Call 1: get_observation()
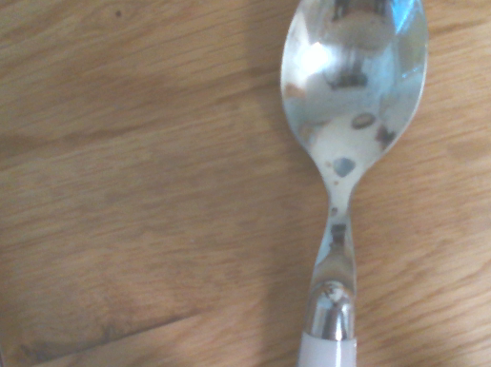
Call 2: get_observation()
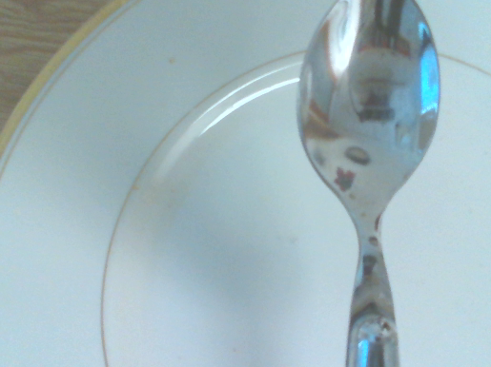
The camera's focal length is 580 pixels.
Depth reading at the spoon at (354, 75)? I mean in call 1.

Roughly 14.1cm.

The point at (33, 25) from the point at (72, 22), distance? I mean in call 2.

Roughly 1.3cm.

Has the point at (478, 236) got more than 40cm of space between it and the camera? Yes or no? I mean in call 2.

No.

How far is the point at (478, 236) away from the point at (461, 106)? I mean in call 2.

Roughly 4.1cm.

